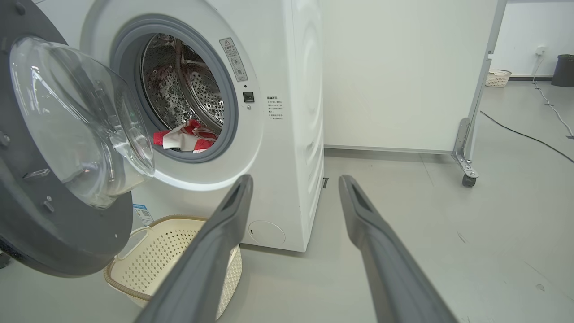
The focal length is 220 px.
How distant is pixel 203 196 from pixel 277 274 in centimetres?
29.0

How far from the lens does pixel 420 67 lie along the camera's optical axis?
784 mm

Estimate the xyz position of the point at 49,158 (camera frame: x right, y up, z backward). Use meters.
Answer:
(-0.288, 0.023, -0.254)

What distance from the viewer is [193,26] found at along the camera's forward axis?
37.6 cm

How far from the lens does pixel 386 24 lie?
0.74 m

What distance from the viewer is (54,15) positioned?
1.418 feet

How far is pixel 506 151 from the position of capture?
1.03 meters

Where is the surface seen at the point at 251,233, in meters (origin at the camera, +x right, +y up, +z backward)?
(-0.101, -0.159, -0.623)

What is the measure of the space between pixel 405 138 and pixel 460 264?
21.86 inches

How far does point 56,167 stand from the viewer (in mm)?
260

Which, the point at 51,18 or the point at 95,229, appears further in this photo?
the point at 51,18

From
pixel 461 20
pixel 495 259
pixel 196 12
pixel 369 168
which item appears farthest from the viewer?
pixel 369 168

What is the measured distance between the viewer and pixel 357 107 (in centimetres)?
92.2

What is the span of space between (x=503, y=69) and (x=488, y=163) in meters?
2.12

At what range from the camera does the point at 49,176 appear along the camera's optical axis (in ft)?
0.81

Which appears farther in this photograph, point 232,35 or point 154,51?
point 154,51

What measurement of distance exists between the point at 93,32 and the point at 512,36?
127.49 inches

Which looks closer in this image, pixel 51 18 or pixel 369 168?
pixel 51 18

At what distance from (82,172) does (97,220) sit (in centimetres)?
7.4

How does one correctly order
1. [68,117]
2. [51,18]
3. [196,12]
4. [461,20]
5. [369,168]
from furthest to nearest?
[369,168] → [461,20] → [51,18] → [196,12] → [68,117]

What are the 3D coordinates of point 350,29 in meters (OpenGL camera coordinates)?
(0.229, 0.529, -0.775)

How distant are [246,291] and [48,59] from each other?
1.861 feet

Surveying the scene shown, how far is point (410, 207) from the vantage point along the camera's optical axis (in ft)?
2.52
